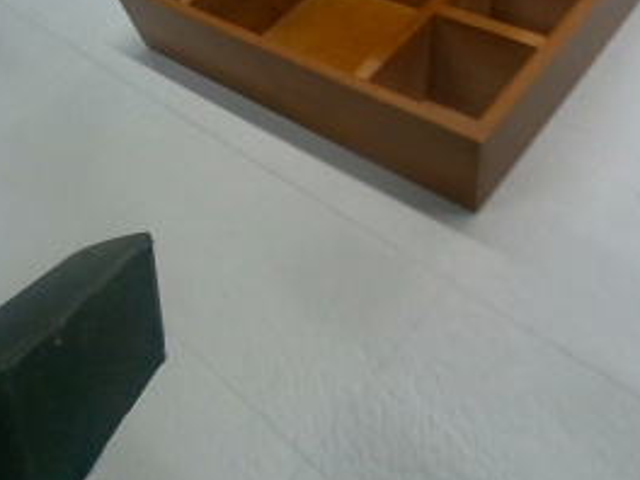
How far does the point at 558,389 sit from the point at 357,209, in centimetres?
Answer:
I get 11.8 cm.
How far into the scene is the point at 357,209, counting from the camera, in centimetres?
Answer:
Depth: 25.4 cm.
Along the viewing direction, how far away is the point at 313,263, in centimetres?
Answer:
I'd estimate 24.3 cm.
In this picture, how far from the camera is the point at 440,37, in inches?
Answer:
Estimated at 9.9 in.
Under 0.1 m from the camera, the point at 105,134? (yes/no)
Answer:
No
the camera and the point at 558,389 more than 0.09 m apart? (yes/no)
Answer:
Yes
